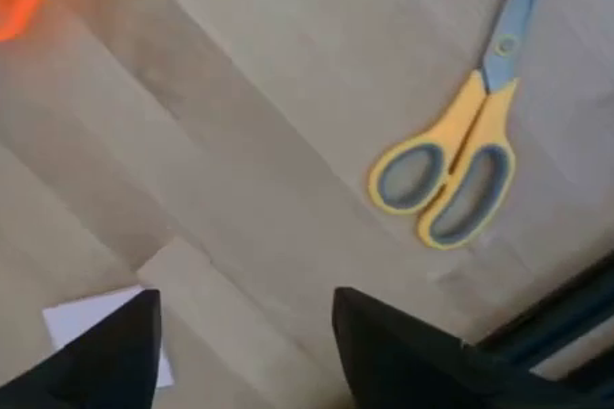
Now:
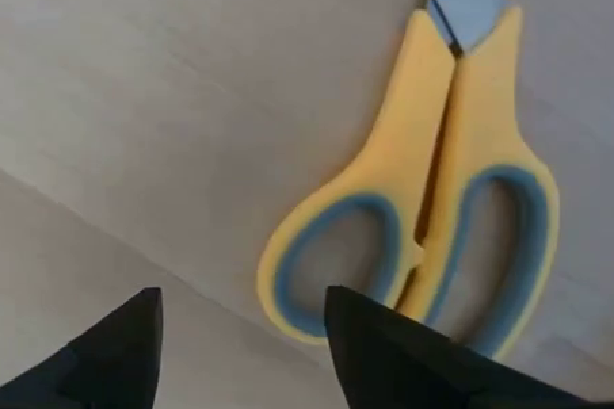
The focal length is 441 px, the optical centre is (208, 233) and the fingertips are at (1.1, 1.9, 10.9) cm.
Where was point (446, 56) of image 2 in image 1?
[482, 93]
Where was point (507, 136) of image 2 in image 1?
[499, 133]
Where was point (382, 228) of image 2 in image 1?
[434, 162]
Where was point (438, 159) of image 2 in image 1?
[467, 136]
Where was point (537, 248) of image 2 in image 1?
[500, 185]
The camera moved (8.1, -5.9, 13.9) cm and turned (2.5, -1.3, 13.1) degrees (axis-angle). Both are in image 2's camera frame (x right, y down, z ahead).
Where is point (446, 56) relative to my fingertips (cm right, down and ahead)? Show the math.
Same point in image 1: (482, 93)
Lens distortion: small
Without the rotation = (482, 93) rotated by (-2.5, 1.3, -13.1) degrees = (455, 53)
Shift in x = 455 - 446 = 9 px, too small to triangulate
Depth ≈ 10.7 cm
Right of the camera ≈ 5.9 cm
Down from the camera ≈ -4.4 cm
From the fingertips = (right, down, depth) - fingertips = (5.9, -4.4, 10.7) - (1.1, 1.9, 10.9) = (4.8, -6.3, -0.2) cm
Between the fingers? no
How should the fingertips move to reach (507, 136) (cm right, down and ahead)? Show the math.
Same point in image 1: (499, 133)
Lens distortion: small
Without the rotation = (499, 133) rotated by (-2.5, 1.3, -13.1) degrees = (482, 87)
Shift in y = 87 - 136 = -49 px
Pixels from centre = 87 - 233 = -146 px
Depth = (focal length * move down - pixels from centre * move ahead) / shift = (441 * (-5.9) - (-146) * 13.9) / (-49) = (-2601.9 - (-2029.4)) / (-49) = -572.5 / (-49) = 11.7 cm
Right of the camera = (x - centre x) * depth / focal length = (507 - 208) * 11.7 / 441 = 7.9 cm
Down from the camera = (y - centre y) * depth / focal length = (136 - 233) * 11.7 / 441 = -2.6 cm
From the fingertips = (right, down, depth) - fingertips = (7.9, -2.6, 11.7) - (1.1, 1.9, 10.9) = (6.8, -4.5, 0.8) cm
Between the fingers? no
